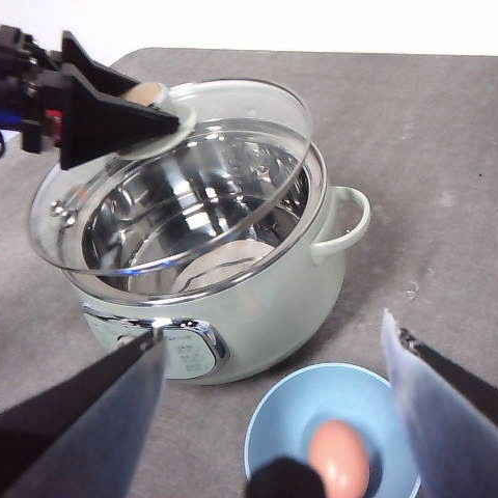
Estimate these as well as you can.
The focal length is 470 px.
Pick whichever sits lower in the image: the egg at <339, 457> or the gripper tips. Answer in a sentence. The egg at <339, 457> is lower in the image.
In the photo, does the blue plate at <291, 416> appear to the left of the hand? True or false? false
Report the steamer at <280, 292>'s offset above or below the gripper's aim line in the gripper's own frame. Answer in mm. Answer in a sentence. The TCP, moving up or down in the gripper's own frame to center on the steamer at <280, 292>, needs to go 86mm down.
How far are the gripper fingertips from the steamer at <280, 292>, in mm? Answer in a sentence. The separation between the fingertips and the steamer at <280, 292> measures 218mm.
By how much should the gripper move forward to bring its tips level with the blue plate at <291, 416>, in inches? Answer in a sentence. Along the gripper's pointing direction, the blue plate at <291, 416> lies ahead of the fingertips by 6.8in.
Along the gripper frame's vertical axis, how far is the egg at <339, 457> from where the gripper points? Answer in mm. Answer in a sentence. For the arm to point straight at the egg at <339, 457>, its up/down shift in the gripper frame is 179mm down.
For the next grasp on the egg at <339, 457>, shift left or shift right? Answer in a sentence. To reach the egg at <339, 457>, the hand has to go right.
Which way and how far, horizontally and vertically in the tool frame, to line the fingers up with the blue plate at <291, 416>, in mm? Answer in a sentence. To center the blue plate at <291, 416> on the tool axis, the gripper moves 10mm right and 178mm down.
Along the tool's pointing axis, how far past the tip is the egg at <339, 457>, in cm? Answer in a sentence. Along where the gripper points, the separation between its tips and the egg at <339, 457> is 13.4cm.
